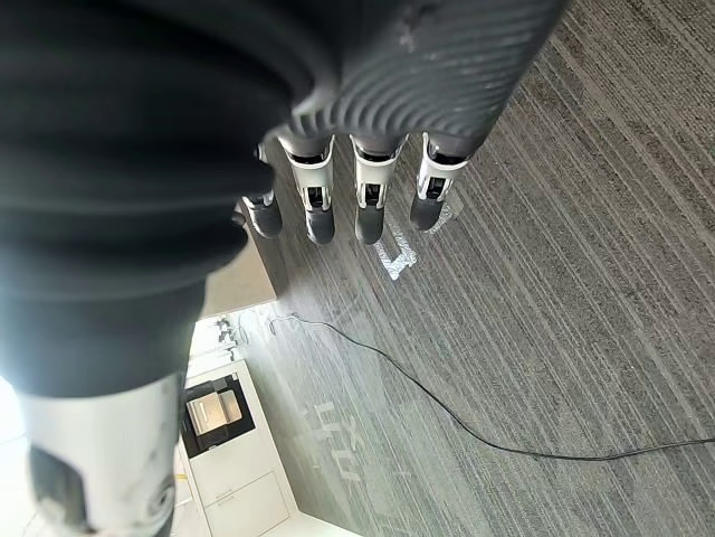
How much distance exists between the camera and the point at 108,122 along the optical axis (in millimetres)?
45

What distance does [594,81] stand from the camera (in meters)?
0.611

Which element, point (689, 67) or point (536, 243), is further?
point (536, 243)

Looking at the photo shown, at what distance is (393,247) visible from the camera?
3.875 feet

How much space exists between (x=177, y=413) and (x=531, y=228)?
0.829 m

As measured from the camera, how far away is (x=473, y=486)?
1.118 meters

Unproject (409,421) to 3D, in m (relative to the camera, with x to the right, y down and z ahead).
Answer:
(0.263, 0.511, 1.341)

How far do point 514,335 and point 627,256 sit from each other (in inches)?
11.66

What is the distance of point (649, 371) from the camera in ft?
2.097

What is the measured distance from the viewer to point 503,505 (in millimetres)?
1024

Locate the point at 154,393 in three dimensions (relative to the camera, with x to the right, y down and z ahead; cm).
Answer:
(-3.3, 1.9, 6.3)

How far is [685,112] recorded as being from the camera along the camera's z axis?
0.524 metres

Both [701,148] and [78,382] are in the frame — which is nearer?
[78,382]

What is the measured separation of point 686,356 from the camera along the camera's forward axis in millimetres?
588

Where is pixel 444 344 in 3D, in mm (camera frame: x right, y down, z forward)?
(318, 176, 1077)

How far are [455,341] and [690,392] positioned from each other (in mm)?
511

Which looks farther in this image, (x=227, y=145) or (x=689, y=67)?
(x=689, y=67)

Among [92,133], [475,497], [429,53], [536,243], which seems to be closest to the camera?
[92,133]

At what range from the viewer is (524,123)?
72.1 centimetres

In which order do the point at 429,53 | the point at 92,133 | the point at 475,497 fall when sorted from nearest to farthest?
the point at 92,133 → the point at 429,53 → the point at 475,497

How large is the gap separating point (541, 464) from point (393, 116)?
105.1 centimetres

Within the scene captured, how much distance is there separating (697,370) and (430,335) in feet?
2.046

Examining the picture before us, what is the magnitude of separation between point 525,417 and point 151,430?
1.007 metres
